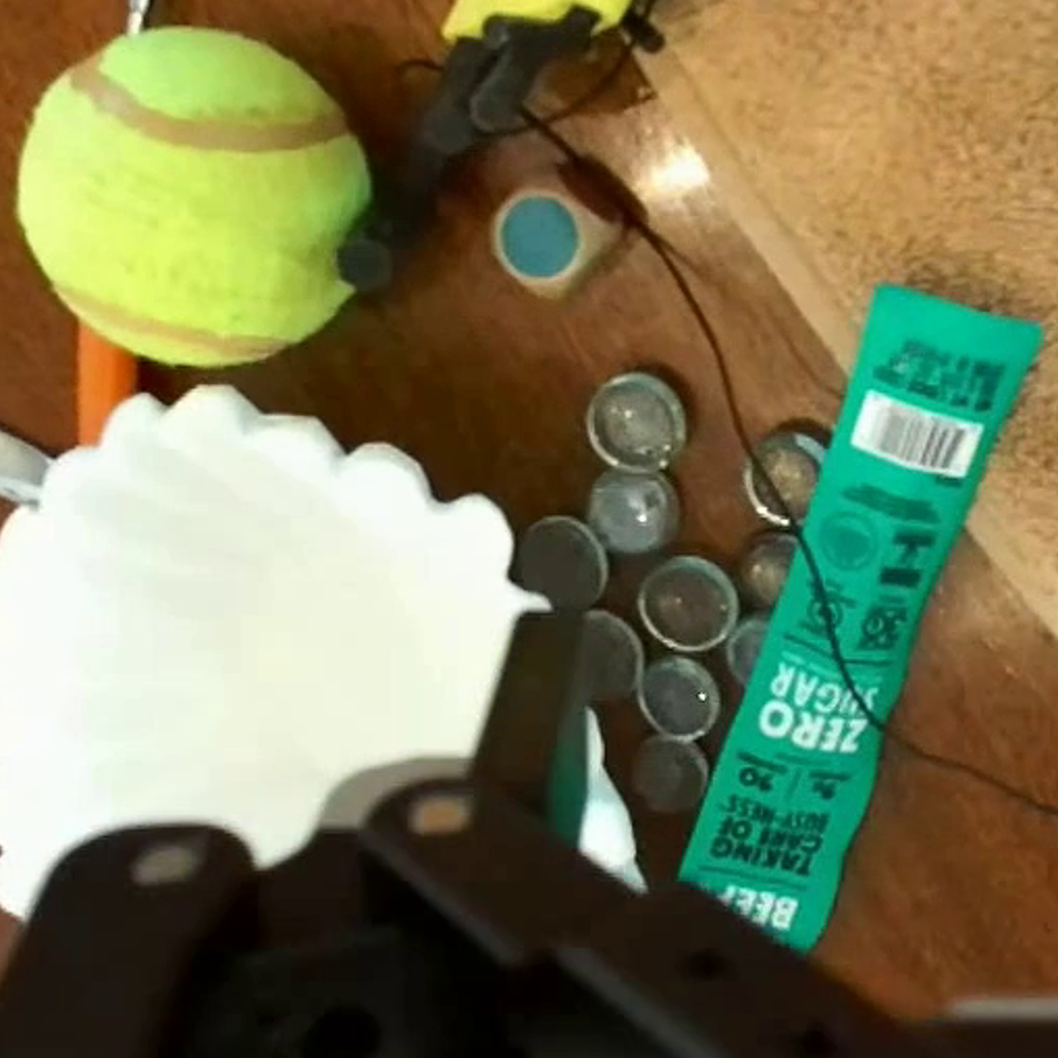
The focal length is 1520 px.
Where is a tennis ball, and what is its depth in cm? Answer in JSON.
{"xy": [196, 163], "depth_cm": 26.7}
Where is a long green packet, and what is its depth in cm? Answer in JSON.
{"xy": [944, 356], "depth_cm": 27.4}
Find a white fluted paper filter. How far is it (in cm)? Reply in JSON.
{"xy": [250, 610], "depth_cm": 33.9}
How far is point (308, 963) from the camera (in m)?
0.110
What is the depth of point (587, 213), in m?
0.291
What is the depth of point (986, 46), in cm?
27.5
